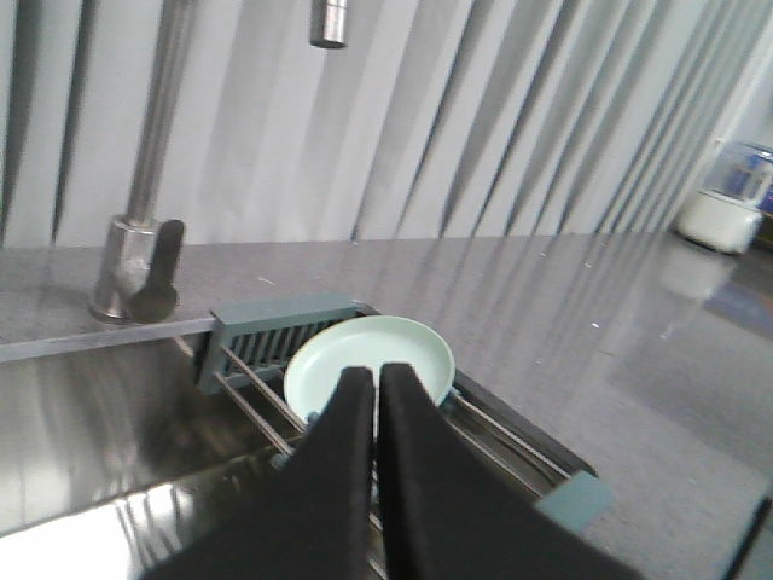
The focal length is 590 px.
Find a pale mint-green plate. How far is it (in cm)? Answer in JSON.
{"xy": [368, 341], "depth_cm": 70.1}
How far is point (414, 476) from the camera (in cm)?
7.7
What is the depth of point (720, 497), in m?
0.581
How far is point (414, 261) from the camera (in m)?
0.958
